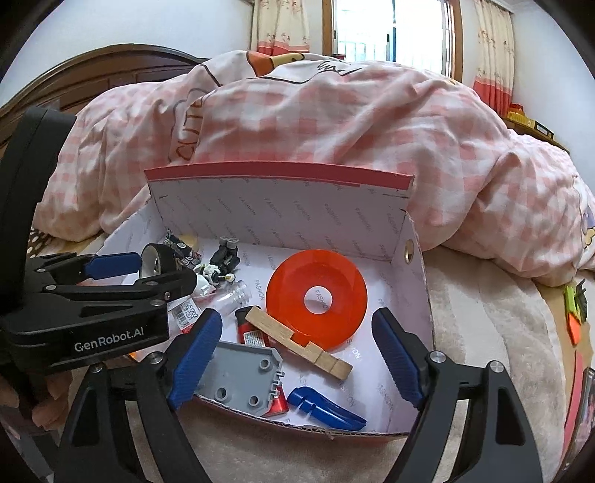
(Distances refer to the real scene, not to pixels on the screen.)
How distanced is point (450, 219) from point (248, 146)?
195 mm

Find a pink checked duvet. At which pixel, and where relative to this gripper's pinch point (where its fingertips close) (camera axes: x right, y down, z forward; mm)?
(335, 119), offset (33, -155, 54)

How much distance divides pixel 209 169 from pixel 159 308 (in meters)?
0.146

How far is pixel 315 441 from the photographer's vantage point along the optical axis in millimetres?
100

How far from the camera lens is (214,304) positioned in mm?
171

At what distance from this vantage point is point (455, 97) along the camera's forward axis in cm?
15.0

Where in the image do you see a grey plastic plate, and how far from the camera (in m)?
[240, 375], 0.120 m

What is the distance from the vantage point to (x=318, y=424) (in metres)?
0.108

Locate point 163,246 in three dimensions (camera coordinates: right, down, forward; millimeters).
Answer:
(-116, -3, 174)

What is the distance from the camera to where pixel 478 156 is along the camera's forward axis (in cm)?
15.0

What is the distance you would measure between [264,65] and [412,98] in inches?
7.32

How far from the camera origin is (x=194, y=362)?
0.077m

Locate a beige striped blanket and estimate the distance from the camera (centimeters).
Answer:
(483, 316), 15.6 centimeters

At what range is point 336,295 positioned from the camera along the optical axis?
0.161 metres

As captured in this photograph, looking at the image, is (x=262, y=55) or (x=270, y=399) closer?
(x=270, y=399)

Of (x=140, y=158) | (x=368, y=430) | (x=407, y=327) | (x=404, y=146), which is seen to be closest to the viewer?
(x=368, y=430)

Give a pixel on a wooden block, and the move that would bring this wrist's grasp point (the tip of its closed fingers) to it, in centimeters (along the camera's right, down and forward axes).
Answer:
(315, 355), offset (1.0, 2.8, 0.0)

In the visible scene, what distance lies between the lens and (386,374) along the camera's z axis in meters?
0.129

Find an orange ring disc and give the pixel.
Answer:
(318,299)

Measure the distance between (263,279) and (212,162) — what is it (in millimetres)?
115

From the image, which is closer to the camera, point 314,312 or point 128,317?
point 128,317

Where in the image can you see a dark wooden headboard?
[112,71]

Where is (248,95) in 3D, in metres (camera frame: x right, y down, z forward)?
(-0.049, -0.154, 0.187)
